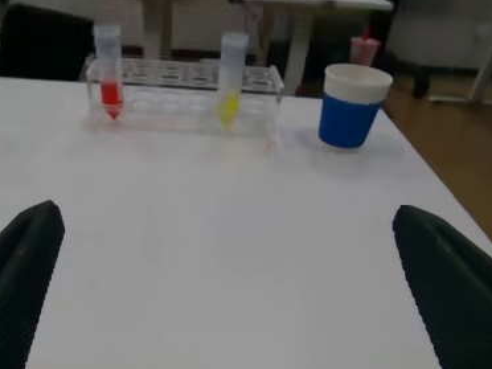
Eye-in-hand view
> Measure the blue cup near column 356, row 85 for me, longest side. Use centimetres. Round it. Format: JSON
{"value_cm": 10}
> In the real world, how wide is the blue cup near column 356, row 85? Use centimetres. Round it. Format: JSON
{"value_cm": 6}
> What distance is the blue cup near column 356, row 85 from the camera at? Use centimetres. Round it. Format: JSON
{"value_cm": 48}
